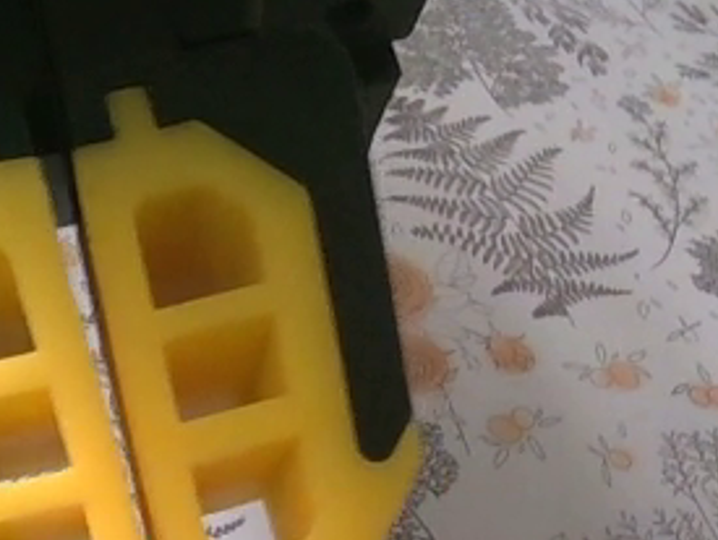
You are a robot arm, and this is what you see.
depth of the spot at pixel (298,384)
~9.3 centimetres.
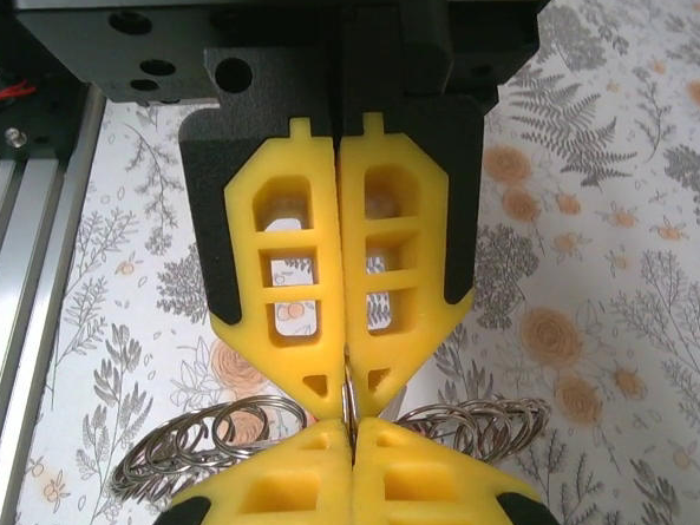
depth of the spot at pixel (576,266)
~33.1 centimetres.
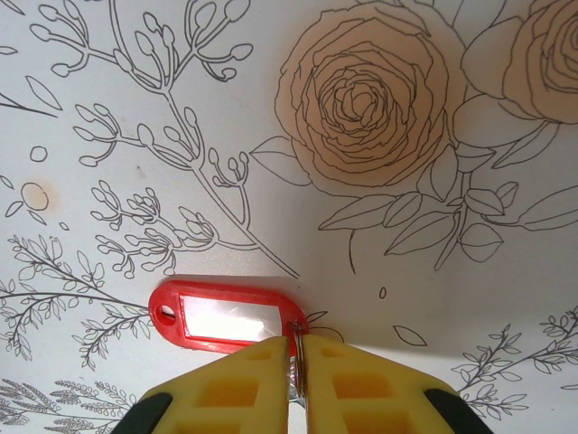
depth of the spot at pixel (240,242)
~9.4 centimetres.
